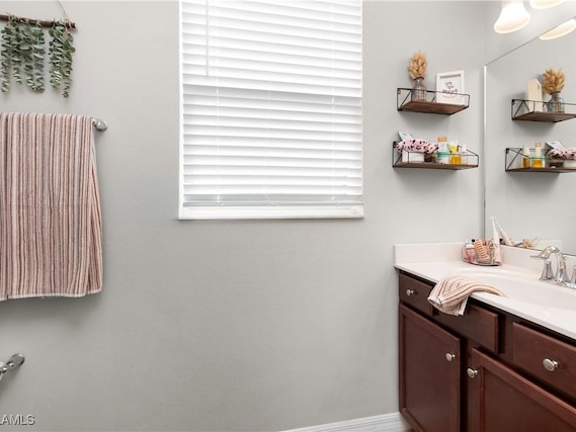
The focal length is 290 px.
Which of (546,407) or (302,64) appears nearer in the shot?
(546,407)

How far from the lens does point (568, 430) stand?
0.71 metres

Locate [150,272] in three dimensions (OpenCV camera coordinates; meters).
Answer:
(-0.62, 0.26, 1.30)

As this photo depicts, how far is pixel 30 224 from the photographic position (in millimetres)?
1131

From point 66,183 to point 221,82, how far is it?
30.9 inches

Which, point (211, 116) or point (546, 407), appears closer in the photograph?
point (546, 407)

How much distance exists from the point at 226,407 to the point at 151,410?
1.10 feet

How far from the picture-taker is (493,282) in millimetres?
1288

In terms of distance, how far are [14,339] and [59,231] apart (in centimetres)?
51

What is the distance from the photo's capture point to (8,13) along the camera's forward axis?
1159 mm

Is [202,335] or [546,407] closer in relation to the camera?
[546,407]

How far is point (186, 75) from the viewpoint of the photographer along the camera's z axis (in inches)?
52.5

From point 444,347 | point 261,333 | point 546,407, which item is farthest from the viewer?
point 261,333

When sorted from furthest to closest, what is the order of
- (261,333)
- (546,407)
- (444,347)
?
(261,333) > (444,347) > (546,407)

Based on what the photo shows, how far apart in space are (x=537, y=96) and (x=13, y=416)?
2749mm

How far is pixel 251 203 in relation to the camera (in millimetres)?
1407

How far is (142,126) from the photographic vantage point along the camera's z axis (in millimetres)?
1271

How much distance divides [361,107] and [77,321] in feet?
5.46

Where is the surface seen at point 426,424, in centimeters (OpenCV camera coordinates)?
(62, 93, 128)

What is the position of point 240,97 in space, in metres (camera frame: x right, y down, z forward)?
(-0.23, -0.57, 1.38)

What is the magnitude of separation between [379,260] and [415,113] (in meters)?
0.81

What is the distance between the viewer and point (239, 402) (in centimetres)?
139

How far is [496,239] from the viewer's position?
1511mm
